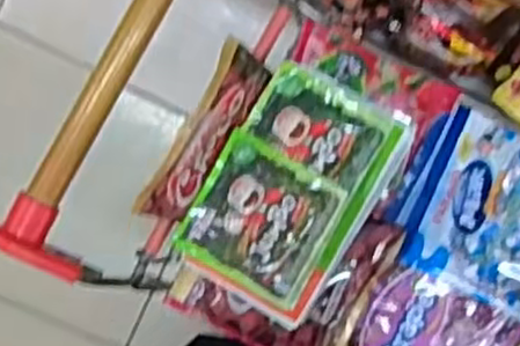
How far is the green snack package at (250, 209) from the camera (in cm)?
73.4
